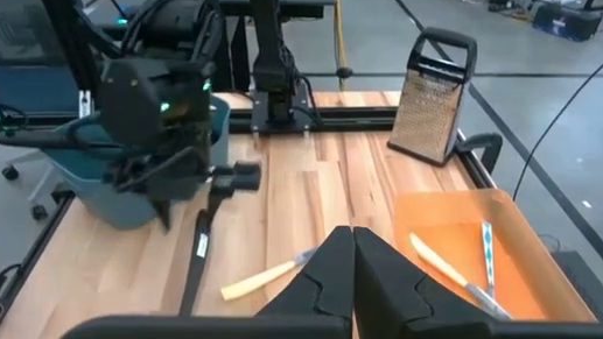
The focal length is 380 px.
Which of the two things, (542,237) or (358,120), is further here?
(542,237)

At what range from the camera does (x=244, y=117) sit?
0.849 metres

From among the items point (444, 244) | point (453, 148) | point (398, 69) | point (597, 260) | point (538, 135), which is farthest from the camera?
point (398, 69)

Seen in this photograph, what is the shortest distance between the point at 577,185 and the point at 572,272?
1.599 m

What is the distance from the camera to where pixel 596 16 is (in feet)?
11.570

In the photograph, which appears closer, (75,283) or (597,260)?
(75,283)

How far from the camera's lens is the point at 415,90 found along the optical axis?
0.710 metres

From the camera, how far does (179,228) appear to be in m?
0.616

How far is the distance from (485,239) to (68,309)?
60.8 cm

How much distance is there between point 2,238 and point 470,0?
16.847ft

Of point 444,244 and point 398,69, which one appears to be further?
point 398,69

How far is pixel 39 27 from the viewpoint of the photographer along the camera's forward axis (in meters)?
1.777

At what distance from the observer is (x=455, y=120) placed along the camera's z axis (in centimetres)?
69.4

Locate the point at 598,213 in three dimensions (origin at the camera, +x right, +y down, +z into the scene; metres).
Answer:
(1.520, 0.226, 1.831)

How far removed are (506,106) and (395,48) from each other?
3.947 feet

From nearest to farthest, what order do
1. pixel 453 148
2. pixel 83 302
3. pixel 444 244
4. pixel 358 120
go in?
pixel 83 302, pixel 444 244, pixel 453 148, pixel 358 120

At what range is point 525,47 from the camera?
3.522 metres

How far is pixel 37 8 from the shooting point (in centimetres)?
173.3

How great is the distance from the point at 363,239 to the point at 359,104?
2.786ft

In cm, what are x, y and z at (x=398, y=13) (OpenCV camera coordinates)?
(109.7, -176.0, 423.9)

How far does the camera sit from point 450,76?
65.4 cm

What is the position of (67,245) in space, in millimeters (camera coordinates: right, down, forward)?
(-359, 117, 593)

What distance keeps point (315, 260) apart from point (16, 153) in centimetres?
262.5
